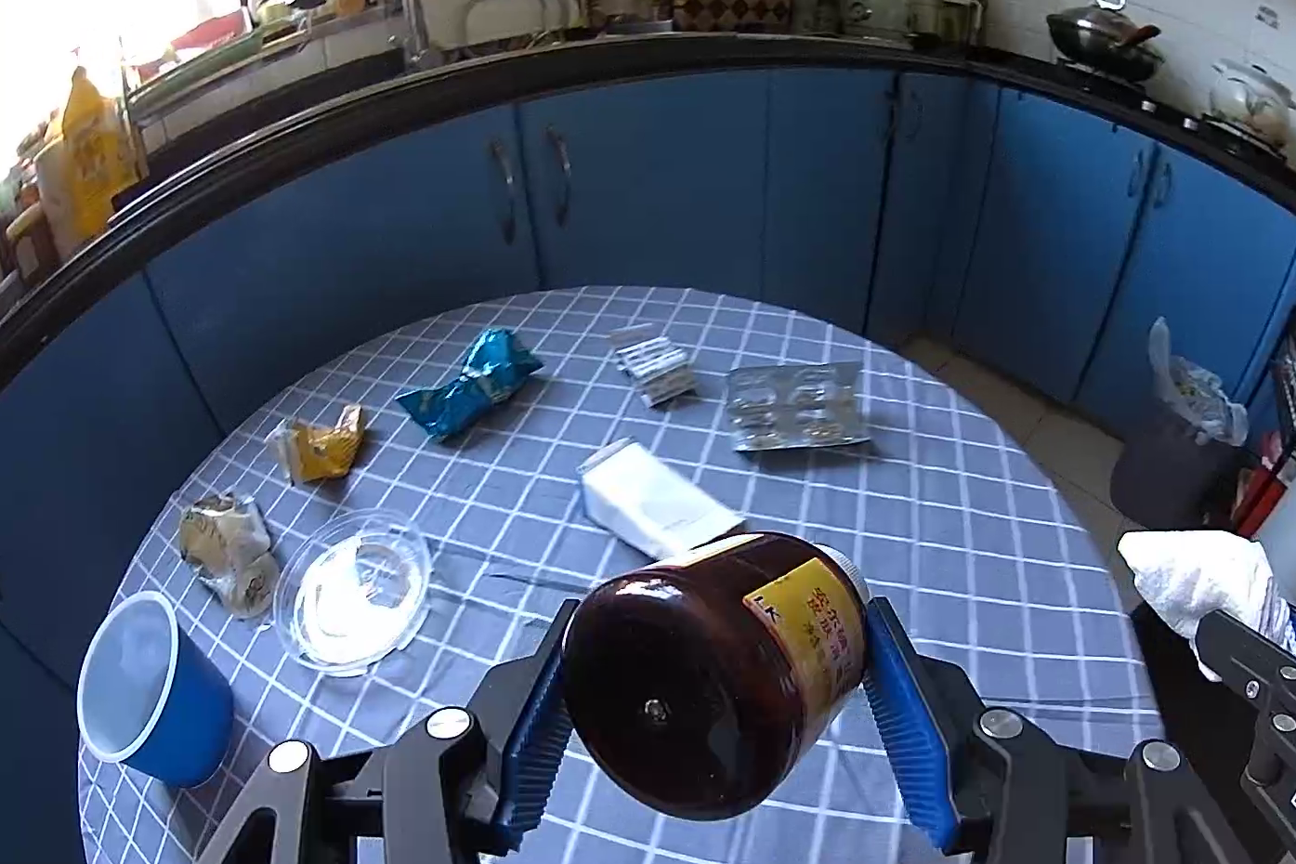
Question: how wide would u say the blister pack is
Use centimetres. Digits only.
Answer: 4.5

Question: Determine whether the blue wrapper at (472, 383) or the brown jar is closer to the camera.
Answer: brown jar

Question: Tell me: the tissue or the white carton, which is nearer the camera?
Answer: tissue

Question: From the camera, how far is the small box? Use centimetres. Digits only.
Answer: 31.4

